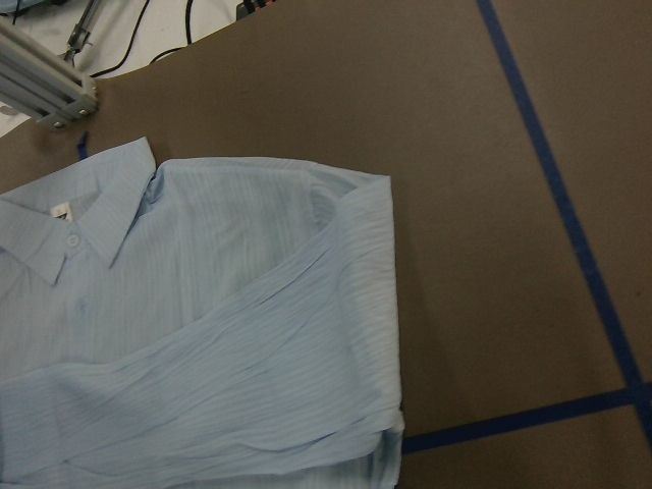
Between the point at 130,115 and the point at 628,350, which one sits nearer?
the point at 628,350

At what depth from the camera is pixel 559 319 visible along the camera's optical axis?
1.017ft

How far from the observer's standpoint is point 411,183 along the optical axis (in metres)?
0.365

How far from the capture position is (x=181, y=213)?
0.425m

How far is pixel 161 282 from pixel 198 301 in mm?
43

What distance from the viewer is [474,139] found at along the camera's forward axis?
0.357 m

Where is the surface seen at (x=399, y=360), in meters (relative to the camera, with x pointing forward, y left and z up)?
(0.336, -0.052, -0.083)

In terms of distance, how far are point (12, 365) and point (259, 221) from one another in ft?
0.929

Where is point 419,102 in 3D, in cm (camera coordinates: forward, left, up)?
(37.8, -7.4, 11.3)

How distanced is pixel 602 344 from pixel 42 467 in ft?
1.499

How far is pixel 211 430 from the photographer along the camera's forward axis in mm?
362

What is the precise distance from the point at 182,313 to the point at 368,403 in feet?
0.605

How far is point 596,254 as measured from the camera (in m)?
0.312

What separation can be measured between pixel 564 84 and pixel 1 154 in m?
0.567

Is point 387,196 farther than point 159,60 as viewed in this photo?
No

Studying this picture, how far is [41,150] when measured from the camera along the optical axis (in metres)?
0.504

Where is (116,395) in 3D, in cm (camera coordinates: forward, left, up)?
(40.0, 17.9, -13.0)

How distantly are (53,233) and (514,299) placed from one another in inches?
16.93

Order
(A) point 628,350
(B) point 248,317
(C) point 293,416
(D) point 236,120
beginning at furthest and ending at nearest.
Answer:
(D) point 236,120 → (B) point 248,317 → (C) point 293,416 → (A) point 628,350

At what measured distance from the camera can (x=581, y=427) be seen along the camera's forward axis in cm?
29.2

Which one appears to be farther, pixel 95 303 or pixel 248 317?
pixel 95 303

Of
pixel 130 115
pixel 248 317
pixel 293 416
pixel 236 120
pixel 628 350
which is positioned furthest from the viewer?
pixel 130 115

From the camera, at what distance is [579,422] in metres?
0.293
